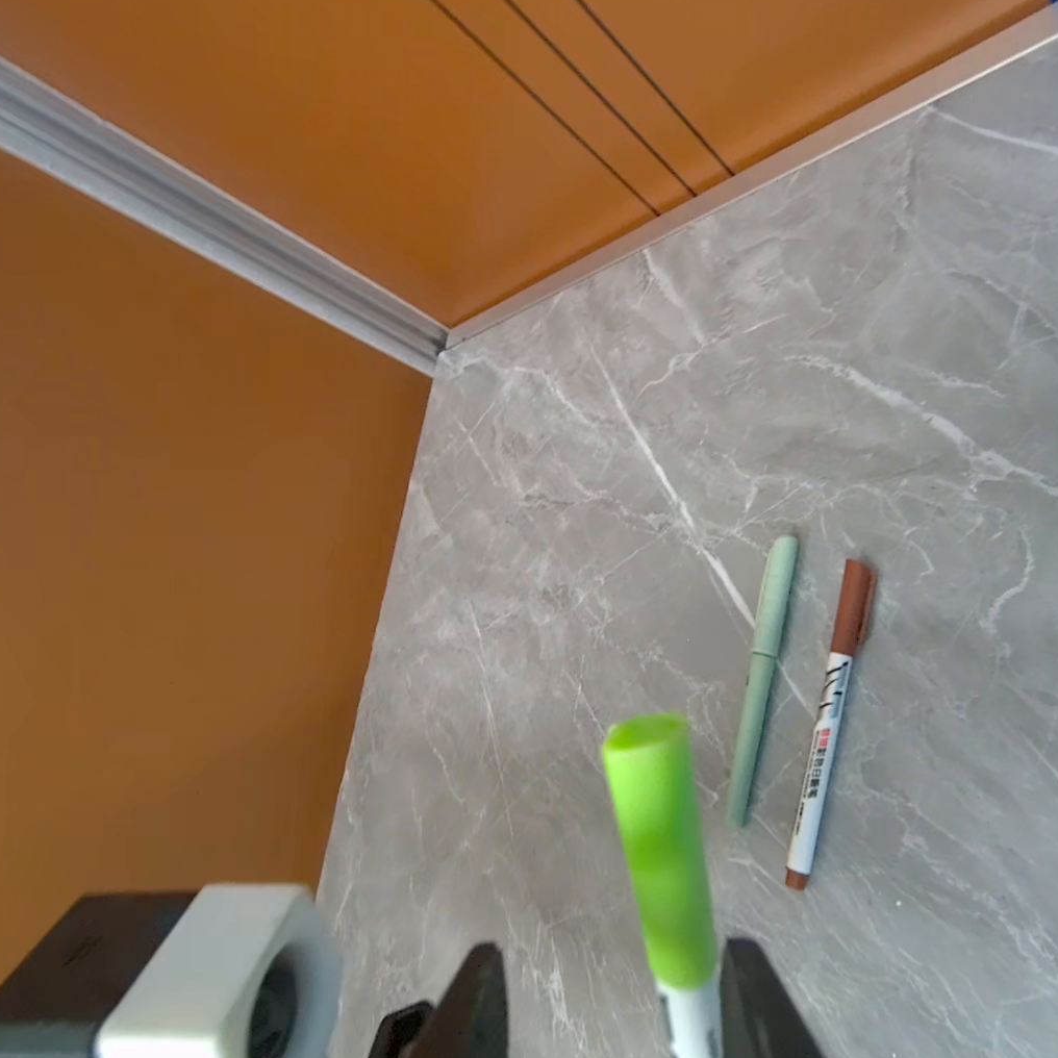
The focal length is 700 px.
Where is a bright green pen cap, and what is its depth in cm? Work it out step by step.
Location: (647, 753)
Edge pixels: (626, 858), (702, 848)
Apparent size = sqrt((702 - 626)^2 + (858 - 848)^2) = 77 px
Actual size ≈ 1.1 cm
Distance from the camera = focal length * actual size / apparent size = 700 * 1.1 / 77 = 10.0 cm
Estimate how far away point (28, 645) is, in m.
0.555
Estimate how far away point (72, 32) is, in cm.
48.9
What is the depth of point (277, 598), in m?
0.673
